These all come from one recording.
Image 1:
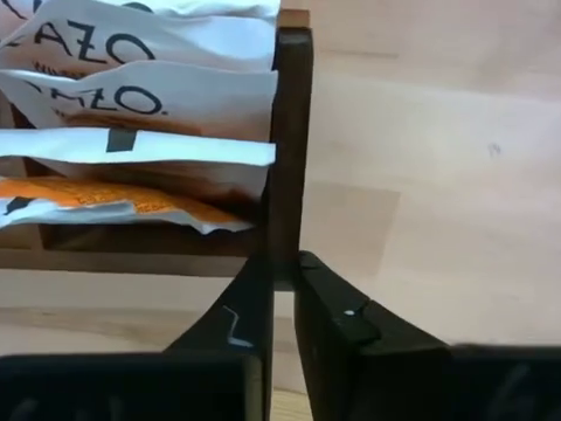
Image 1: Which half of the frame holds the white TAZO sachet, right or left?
left
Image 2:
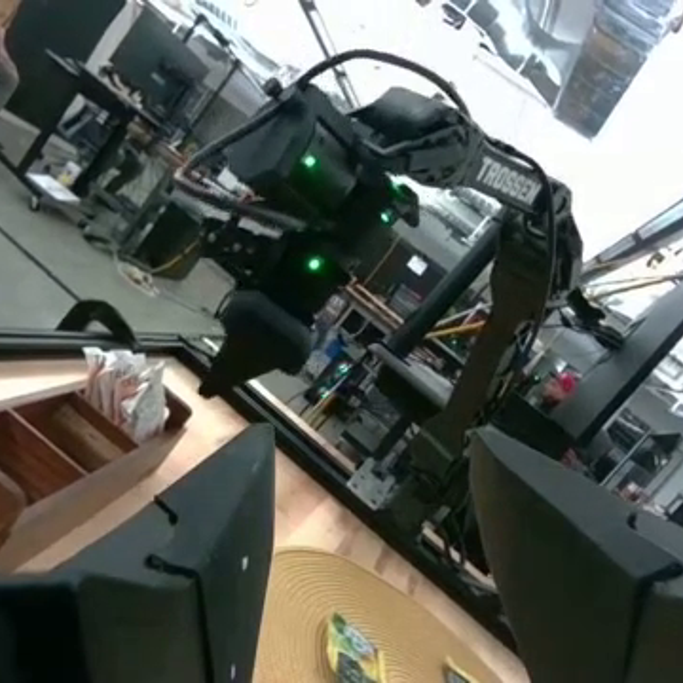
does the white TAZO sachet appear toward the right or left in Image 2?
left
